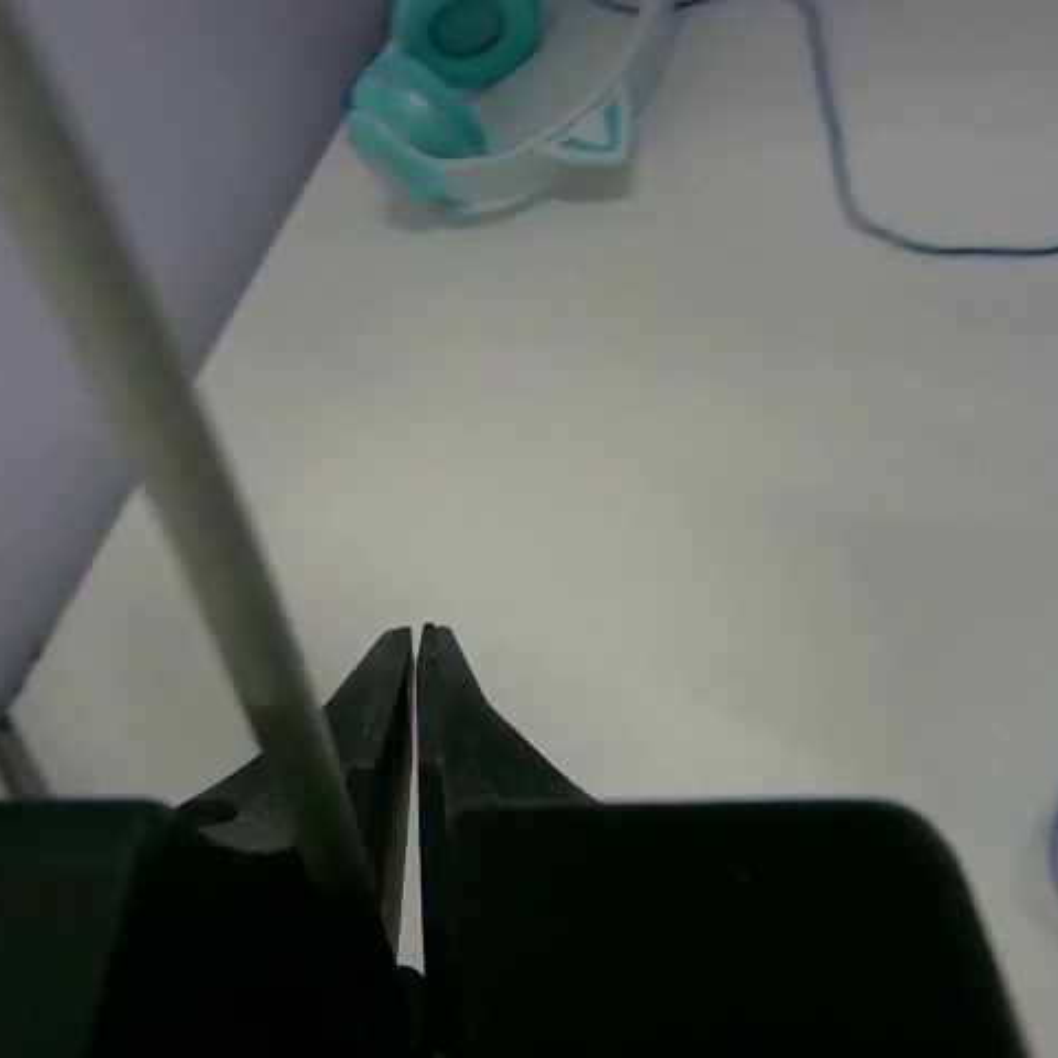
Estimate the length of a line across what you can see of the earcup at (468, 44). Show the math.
True size ≈ 8.3 cm
Edges: (397, 44), (536, 44)
Apparent size = 536 − 397 = 139 px
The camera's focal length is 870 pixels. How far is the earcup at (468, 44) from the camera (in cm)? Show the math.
Distance from the camera = focal length × true size ÷ apparent size = 870 × 8.3 ÷ 139 = 51.9 cm
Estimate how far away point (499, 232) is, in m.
0.482
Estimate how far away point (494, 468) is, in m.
0.413
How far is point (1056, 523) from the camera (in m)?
0.253
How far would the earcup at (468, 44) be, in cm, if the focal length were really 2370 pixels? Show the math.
Distance from the camera = focal length × true size ÷ apparent size = 2370 × 8.3 ÷ 139 = 141.5 cm
